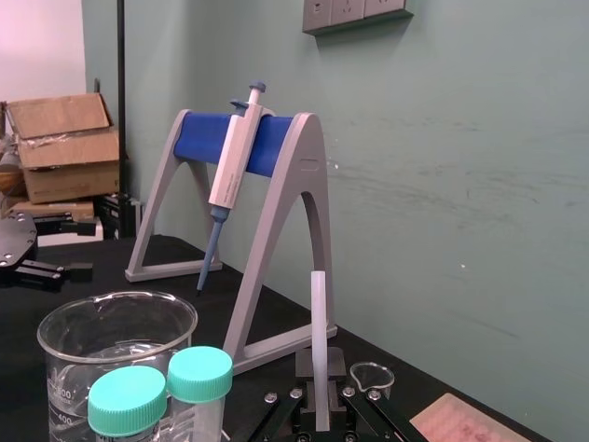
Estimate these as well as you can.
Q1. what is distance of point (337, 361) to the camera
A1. 6.1 inches

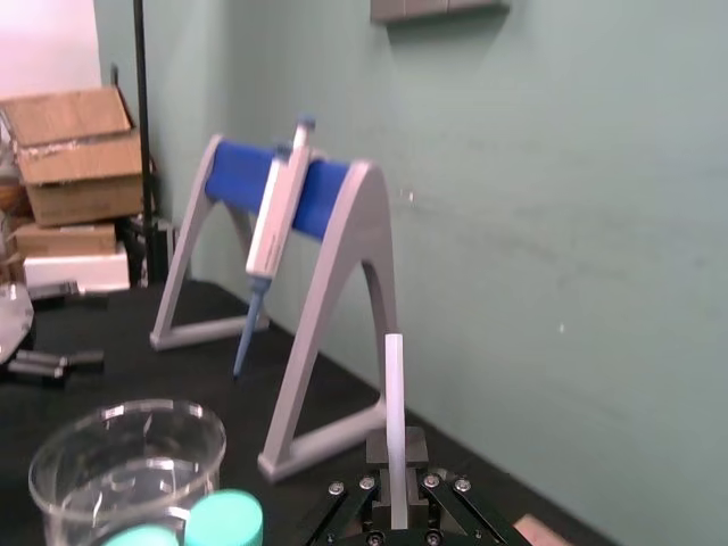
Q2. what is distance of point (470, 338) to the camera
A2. 30.1 inches

